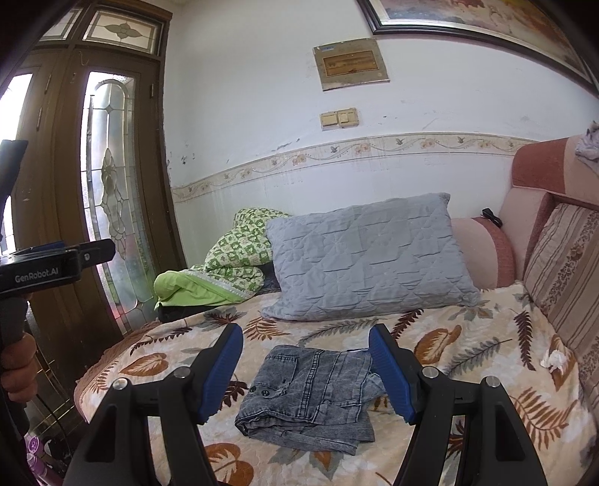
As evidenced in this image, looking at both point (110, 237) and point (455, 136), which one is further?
point (110, 237)

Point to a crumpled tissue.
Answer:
(555,359)

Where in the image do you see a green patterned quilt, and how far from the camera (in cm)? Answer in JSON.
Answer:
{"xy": [228, 266], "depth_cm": 82.3}

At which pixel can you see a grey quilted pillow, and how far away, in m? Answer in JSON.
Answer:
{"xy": [367, 258], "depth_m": 0.653}

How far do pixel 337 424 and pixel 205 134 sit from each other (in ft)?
4.780

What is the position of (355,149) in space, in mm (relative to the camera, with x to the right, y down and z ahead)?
(247, -427, 962)

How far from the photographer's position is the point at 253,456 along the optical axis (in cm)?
23.4

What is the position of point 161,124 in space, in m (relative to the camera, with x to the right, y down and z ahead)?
(-0.880, -0.780, 1.147)

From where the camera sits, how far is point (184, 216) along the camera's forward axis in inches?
52.75

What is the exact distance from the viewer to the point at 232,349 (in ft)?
0.333

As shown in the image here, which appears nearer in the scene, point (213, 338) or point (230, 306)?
point (213, 338)

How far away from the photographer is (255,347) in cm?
55.1

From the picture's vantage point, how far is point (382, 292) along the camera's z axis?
58.9cm

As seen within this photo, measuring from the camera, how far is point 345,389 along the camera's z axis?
12.40 inches

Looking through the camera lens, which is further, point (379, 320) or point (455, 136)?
point (455, 136)

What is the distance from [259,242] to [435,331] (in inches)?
26.80

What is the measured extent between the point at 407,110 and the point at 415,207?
1.738 ft

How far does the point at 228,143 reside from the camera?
116.1cm

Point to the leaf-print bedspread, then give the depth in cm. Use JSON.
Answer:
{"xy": [469, 344], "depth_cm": 38.6}

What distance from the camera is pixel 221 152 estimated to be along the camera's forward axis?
1189mm

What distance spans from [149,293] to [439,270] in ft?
4.409
